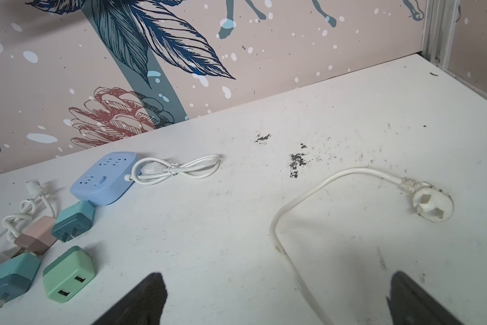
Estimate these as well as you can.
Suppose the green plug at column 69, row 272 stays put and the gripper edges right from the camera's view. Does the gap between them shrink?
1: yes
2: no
2
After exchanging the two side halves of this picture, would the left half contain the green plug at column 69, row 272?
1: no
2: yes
1
